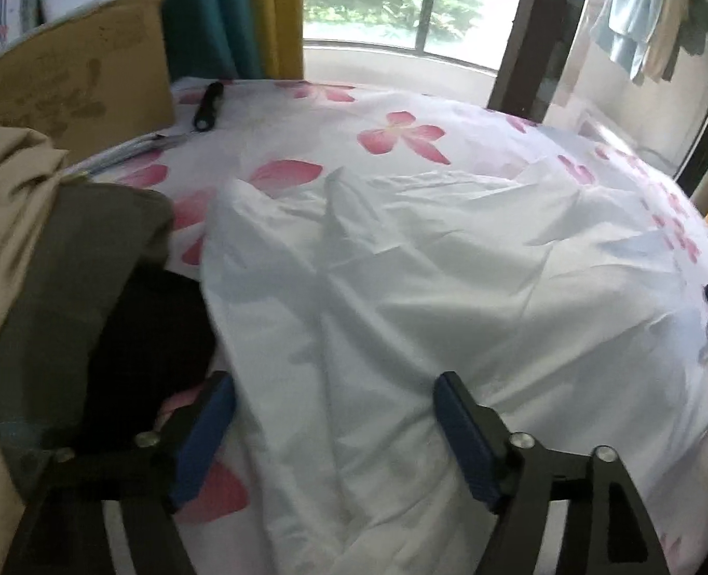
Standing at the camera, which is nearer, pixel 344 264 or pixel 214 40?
pixel 344 264

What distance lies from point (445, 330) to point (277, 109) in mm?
253

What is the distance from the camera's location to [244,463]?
0.326 feet

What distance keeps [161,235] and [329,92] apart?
0.851 feet

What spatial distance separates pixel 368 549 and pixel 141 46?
1.054ft

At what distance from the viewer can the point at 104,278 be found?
0.092m

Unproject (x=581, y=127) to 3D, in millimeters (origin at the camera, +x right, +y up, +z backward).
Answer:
(1625, 1116, -1629)

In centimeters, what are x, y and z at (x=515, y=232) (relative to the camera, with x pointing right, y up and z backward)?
(9.2, 3.1, -16.3)

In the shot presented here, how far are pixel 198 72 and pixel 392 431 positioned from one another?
0.394 metres

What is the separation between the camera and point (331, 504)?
9.1 centimetres

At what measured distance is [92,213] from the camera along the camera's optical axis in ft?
0.325

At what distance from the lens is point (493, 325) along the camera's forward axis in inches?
4.59

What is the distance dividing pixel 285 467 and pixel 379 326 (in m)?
0.061

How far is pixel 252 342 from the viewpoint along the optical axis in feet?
0.387

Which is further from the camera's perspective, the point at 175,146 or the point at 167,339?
the point at 175,146

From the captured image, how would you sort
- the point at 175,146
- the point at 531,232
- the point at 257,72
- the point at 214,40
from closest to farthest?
the point at 531,232 < the point at 175,146 < the point at 214,40 < the point at 257,72

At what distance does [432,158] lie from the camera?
24.4cm

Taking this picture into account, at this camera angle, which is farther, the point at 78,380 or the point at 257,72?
the point at 257,72

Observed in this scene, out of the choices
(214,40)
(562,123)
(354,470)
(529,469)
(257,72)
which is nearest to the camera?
(529,469)

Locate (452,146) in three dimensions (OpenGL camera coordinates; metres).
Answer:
(0.092, 0.129, -0.265)

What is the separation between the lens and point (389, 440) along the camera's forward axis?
0.103 m

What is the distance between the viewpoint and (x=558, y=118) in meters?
1.614

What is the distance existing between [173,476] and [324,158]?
212 millimetres
